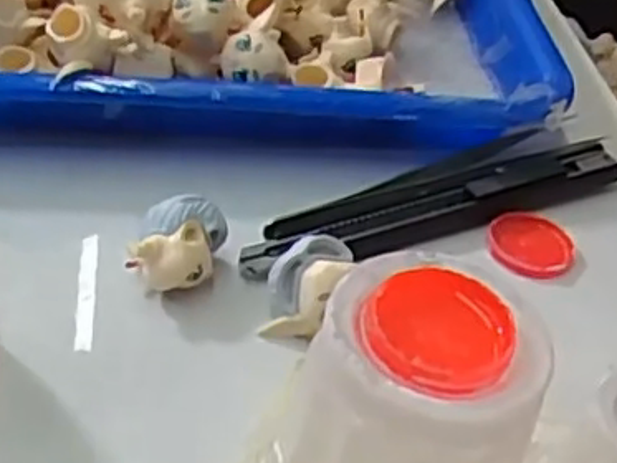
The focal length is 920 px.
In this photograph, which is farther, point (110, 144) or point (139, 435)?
point (110, 144)

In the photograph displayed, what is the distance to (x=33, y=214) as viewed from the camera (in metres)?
0.28

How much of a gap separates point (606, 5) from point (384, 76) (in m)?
0.68

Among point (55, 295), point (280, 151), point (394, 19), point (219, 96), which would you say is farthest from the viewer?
point (394, 19)

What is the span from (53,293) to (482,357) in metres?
0.14

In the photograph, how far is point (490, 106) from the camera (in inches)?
11.81

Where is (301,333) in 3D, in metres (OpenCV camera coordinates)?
(-0.002, 0.028, 0.250)

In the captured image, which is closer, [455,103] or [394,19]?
[455,103]

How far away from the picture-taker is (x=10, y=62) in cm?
29.1

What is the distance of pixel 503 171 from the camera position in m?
0.30

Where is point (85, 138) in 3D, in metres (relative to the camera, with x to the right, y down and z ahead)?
(-0.075, -0.031, 0.306)

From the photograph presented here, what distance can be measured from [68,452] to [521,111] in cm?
17.7

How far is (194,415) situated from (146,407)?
0.040 ft

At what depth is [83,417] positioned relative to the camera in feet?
0.74

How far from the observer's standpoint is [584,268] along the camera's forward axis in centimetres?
28.7

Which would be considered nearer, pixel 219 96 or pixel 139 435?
pixel 139 435

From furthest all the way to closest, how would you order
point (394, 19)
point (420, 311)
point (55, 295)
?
point (394, 19) → point (55, 295) → point (420, 311)

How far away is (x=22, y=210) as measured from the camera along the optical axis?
276 mm

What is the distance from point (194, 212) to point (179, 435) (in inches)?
2.44

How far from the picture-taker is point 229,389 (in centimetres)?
23.6

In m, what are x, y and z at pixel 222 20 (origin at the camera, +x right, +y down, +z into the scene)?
(-0.028, -0.067, 0.293)

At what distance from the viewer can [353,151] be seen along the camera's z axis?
0.32 metres

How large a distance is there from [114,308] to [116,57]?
86 millimetres
